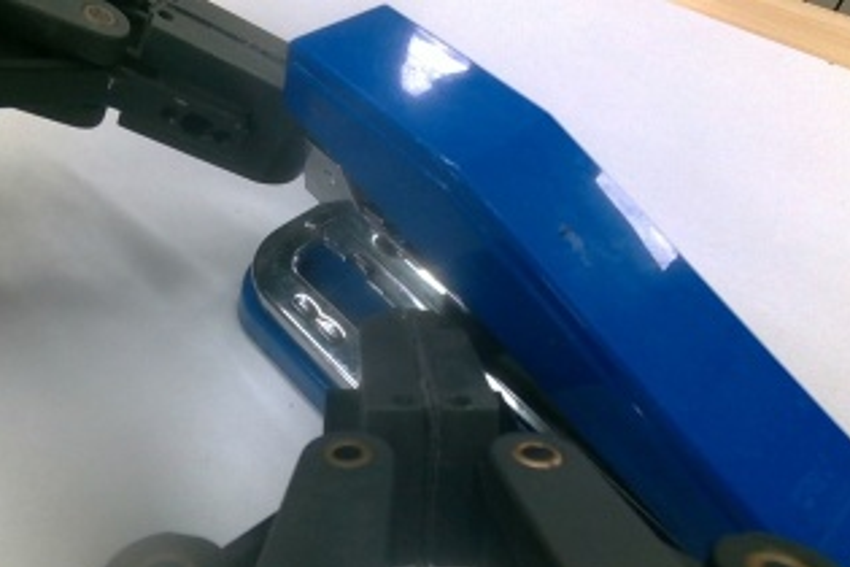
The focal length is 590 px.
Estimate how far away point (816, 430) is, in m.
0.077
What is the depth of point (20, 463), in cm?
11.6
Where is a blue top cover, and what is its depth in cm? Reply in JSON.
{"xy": [705, 427], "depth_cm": 7.6}
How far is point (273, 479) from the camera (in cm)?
11.4
